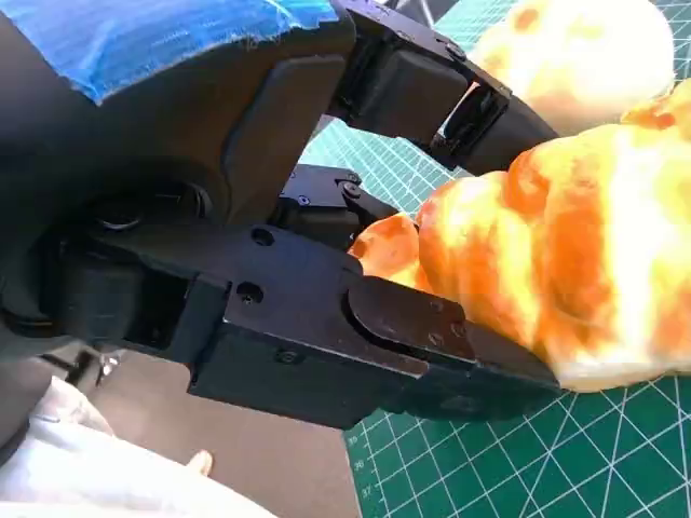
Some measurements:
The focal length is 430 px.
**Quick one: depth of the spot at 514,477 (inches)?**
4.1in from the camera.

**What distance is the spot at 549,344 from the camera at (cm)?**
It's 9.3cm away.

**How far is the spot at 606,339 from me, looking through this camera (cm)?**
8.7cm, roughly.

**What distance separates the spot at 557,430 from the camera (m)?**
0.105m from the camera.

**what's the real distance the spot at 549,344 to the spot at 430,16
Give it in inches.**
Around 55.6in.

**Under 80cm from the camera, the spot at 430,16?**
no

